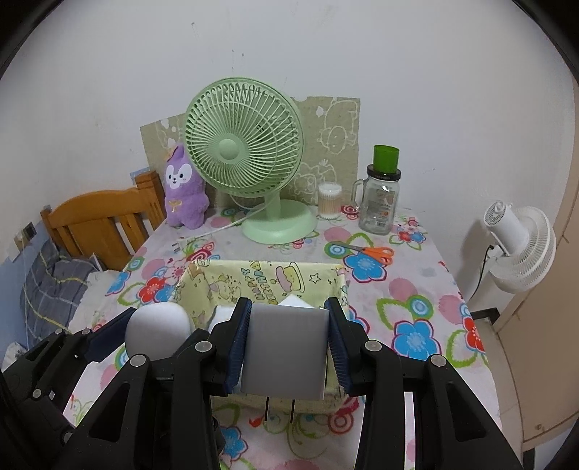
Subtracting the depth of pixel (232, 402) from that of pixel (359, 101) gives 20 cm.
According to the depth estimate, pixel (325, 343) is 10 cm from the camera.
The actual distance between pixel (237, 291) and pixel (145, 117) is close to 56 cm.
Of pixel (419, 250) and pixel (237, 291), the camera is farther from pixel (419, 250).
